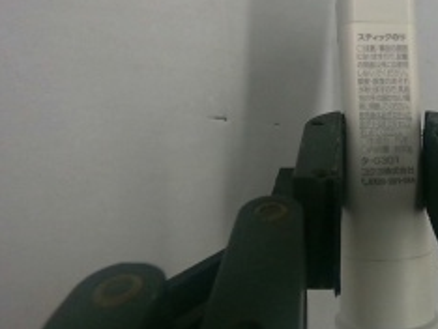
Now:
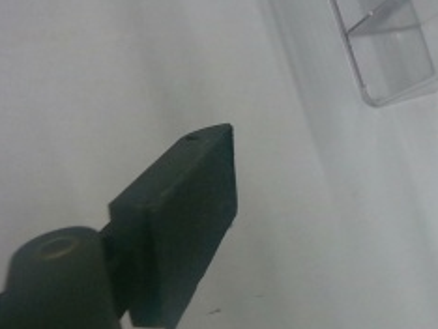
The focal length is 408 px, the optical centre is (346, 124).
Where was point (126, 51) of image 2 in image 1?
out of view
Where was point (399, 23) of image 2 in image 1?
out of view
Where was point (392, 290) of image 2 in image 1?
hidden
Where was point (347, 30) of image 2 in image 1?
out of view
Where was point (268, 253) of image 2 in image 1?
[303, 81]
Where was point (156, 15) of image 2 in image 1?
out of view
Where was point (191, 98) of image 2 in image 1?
out of view
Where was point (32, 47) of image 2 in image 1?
out of view
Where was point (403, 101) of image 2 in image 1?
out of view
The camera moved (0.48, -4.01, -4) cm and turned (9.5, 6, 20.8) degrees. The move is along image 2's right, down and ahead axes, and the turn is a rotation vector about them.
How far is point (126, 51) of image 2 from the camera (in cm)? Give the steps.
Same point in image 1: out of view, so can't triangulate
Depth ≈ 16.8 cm
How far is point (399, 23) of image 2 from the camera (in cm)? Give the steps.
Same point in image 1: out of view, so can't triangulate
Depth ≈ 18.5 cm
